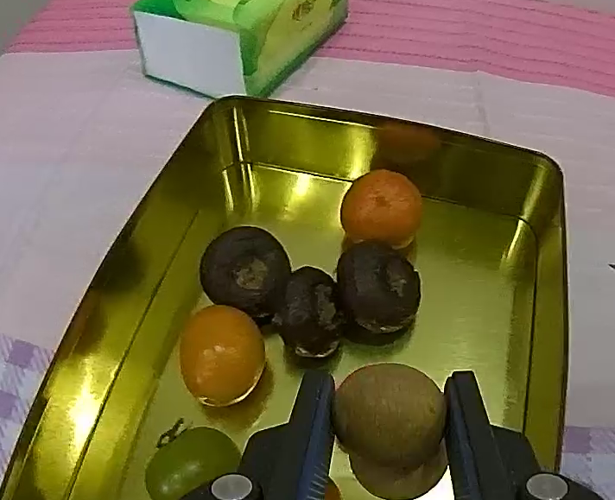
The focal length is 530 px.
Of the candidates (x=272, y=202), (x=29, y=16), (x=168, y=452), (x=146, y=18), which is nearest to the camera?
(x=168, y=452)

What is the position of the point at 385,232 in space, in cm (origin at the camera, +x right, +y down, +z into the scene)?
(3.5, -0.8, 24.0)

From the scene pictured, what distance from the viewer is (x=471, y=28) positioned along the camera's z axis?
1.271ft

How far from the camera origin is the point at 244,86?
0.318m

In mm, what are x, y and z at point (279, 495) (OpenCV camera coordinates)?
(-5, 39, 79)

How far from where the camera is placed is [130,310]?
0.226 metres

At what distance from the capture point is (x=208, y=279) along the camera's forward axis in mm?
223

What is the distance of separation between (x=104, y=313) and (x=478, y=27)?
353 mm

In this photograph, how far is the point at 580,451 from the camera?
0.627 feet

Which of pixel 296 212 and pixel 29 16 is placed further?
pixel 29 16

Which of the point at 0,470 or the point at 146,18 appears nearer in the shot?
the point at 0,470

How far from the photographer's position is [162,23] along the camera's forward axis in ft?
1.025

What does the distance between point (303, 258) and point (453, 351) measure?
8.4 centimetres

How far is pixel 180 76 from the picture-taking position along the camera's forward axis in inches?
13.37

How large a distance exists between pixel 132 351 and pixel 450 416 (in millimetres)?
171

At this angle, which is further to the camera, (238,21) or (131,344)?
(238,21)

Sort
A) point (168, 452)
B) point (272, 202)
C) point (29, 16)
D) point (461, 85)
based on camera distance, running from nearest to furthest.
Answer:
1. point (168, 452)
2. point (272, 202)
3. point (461, 85)
4. point (29, 16)

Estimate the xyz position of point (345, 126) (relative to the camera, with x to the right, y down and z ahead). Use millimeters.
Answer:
(17, -60, 253)

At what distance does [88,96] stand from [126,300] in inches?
8.05

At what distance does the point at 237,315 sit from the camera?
20.7 cm

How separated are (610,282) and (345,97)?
200mm

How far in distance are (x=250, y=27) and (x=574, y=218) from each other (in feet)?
0.703

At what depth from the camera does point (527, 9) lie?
1.350 ft
